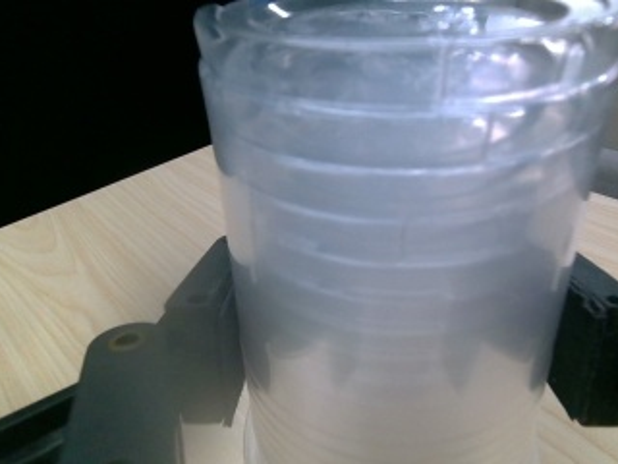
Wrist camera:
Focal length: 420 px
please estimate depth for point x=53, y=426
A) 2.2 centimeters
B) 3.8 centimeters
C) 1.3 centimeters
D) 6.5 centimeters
D
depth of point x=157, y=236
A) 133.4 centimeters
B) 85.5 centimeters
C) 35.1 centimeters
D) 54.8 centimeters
C
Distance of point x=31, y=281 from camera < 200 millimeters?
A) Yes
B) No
B
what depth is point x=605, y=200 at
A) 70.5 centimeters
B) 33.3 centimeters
B
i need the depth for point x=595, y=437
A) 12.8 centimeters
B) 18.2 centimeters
B
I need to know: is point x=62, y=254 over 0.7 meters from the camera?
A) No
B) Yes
A
